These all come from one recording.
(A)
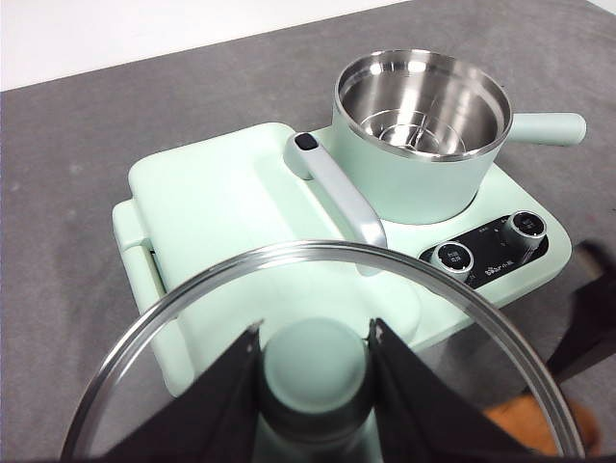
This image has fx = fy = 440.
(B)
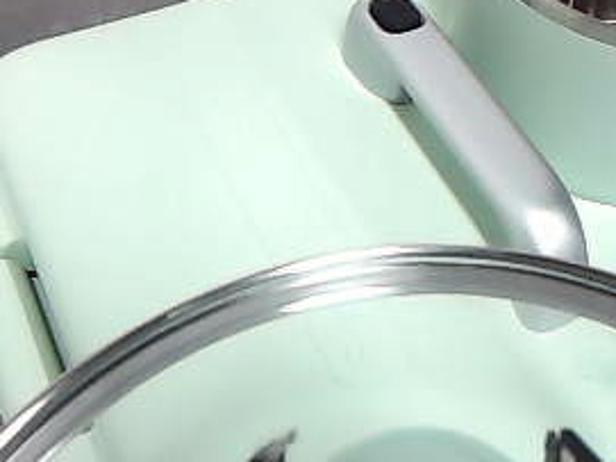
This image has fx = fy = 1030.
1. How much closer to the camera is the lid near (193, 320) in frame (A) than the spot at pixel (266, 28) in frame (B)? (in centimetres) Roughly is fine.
12 centimeters
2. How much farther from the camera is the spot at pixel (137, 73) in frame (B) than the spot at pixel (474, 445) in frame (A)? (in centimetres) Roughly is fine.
34 centimeters
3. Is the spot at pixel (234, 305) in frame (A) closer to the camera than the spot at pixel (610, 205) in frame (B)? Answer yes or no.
yes
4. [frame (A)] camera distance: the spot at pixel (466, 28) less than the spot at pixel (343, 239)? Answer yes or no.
no
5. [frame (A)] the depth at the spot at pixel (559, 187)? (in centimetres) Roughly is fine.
approx. 53 centimeters
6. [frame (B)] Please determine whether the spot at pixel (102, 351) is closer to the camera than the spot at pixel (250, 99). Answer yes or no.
yes
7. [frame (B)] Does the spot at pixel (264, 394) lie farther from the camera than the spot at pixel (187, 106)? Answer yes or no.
no
